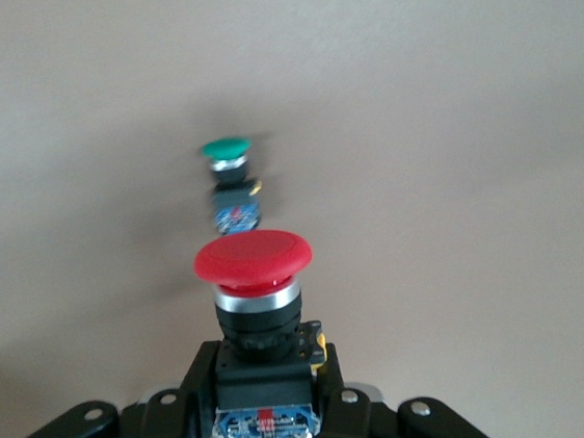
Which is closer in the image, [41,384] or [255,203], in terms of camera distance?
[255,203]

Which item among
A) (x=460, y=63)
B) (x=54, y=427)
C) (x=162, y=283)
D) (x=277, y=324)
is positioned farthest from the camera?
(x=162, y=283)

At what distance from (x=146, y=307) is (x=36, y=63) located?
0.233m

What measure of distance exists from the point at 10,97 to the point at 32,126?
2.6 centimetres

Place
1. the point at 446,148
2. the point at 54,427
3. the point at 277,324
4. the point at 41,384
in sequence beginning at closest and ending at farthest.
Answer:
the point at 54,427 < the point at 277,324 < the point at 446,148 < the point at 41,384

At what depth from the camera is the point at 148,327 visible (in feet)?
1.332

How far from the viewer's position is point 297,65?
327 millimetres

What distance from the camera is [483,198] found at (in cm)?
37.7

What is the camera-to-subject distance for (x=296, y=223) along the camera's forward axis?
0.375 m

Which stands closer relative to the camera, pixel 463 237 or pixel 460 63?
pixel 460 63

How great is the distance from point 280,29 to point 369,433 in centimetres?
29.8

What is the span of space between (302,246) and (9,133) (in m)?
0.318

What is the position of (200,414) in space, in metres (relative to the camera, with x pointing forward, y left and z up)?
(0.124, 0.028, -0.060)

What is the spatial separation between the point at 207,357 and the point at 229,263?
4.1 centimetres

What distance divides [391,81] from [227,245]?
25.4 centimetres

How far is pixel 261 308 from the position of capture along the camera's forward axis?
12.8 cm

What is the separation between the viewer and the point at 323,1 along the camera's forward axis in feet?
1.020

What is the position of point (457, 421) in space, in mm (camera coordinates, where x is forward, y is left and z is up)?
(102, -42, -52)

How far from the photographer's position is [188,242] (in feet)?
1.235

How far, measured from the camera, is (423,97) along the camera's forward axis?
341 millimetres

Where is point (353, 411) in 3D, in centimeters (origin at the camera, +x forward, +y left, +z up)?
(10.9, -1.7, -5.2)

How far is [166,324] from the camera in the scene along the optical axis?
0.406m

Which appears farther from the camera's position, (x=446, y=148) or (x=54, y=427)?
(x=446, y=148)
